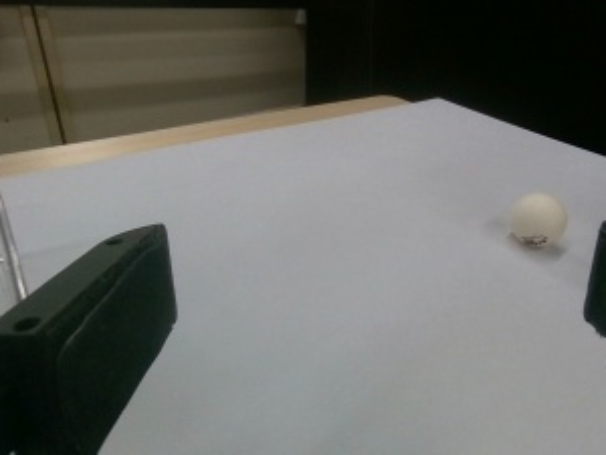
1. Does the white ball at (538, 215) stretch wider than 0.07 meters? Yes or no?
No.
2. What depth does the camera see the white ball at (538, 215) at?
That's 31.4 centimeters.
